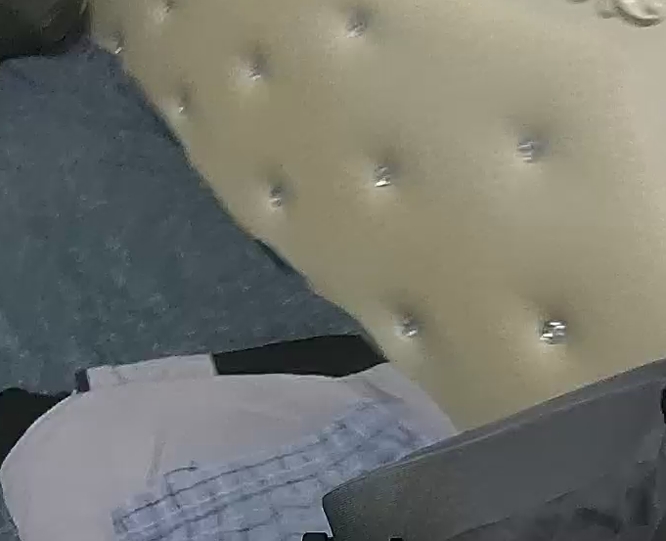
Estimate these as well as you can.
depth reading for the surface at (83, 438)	29 centimetres.
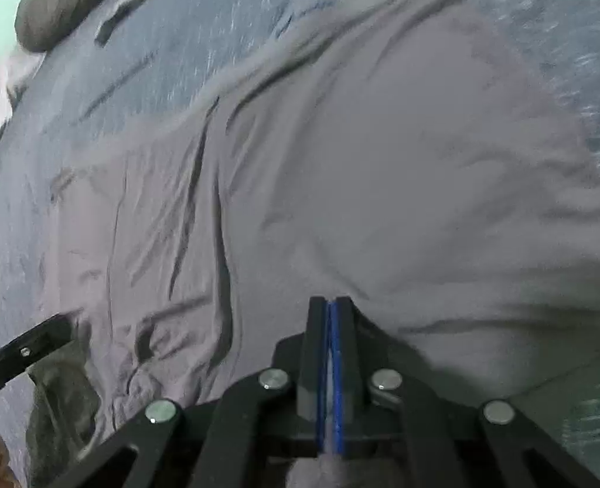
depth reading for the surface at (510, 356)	9 centimetres.
